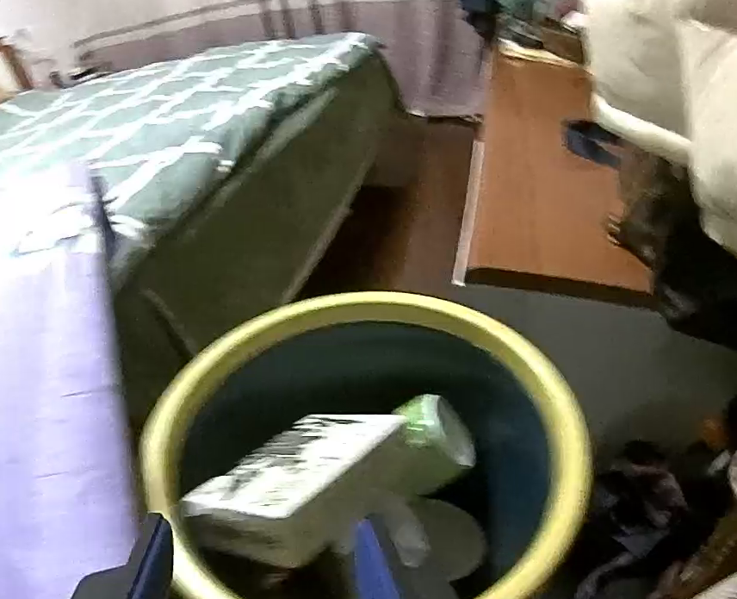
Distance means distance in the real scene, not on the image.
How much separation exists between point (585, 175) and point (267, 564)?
2.504 feet

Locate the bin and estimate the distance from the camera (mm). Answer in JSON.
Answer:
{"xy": [569, 473], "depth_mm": 231}

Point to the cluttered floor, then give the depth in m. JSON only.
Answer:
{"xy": [638, 525], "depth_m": 0.609}

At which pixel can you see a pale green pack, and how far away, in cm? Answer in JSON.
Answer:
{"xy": [436, 430], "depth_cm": 31.9}

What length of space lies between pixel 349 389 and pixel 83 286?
19.4 centimetres

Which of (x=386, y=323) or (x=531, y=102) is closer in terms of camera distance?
(x=386, y=323)

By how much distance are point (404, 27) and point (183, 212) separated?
7.287ft

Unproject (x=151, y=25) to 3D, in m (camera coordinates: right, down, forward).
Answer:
(-1.219, -1.774, 2.796)

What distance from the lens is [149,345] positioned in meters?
0.74

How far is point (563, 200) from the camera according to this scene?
2.381ft

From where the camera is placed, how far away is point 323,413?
358 mm

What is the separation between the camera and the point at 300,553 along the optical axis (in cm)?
24.6

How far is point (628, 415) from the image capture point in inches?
25.00

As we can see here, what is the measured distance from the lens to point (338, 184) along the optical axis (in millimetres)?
1471

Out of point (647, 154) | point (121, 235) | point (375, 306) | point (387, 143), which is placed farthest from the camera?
point (387, 143)

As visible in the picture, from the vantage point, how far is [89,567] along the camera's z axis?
15.4 centimetres

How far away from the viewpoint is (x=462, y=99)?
8.854 ft

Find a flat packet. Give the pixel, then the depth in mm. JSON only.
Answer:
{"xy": [302, 477], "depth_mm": 264}

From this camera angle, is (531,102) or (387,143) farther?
(387,143)

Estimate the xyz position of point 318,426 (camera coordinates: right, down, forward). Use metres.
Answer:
(-0.029, 0.075, 0.307)

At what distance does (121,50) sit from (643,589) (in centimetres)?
362.5
